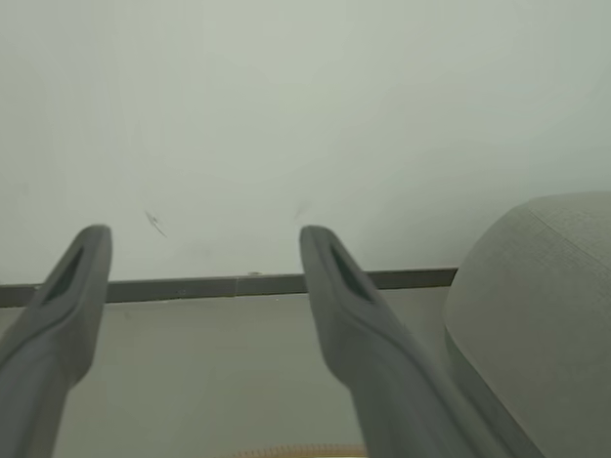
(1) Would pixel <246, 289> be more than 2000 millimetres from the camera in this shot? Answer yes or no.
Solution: no
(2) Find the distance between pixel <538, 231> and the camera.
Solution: 687 millimetres
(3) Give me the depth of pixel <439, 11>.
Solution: 797 millimetres
